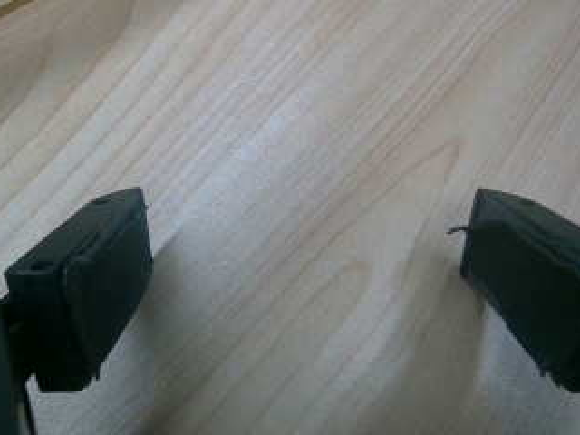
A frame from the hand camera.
depth of the point at (260, 321)
Options: 0.18 m | 0.10 m | 0.33 m | 0.05 m
-> 0.10 m
how far apart the point at (158, 164) and the point at (394, 169)
Options: 0.07 m | 0.13 m
-> 0.07 m
Which of these two is further from the camera: the point at (289, 162), the point at (452, 361)?
Options: the point at (289, 162) | the point at (452, 361)
-> the point at (289, 162)
In the actual world, the point at (289, 162) is how far from the point at (260, 321)?
Options: 0.05 m | 0.10 m
-> 0.05 m
Which of these is closer to the viewer: the point at (158, 164) or the point at (406, 410)?
Options: the point at (406, 410) | the point at (158, 164)
-> the point at (406, 410)
I'd like the distance from the camera to the point at (394, 169).
Options: 0.06 m | 0.11 m | 0.20 m
-> 0.11 m
Let me know the depth of the point at (160, 299).
Options: 0.10 m | 0.06 m | 0.02 m | 0.04 m
-> 0.10 m
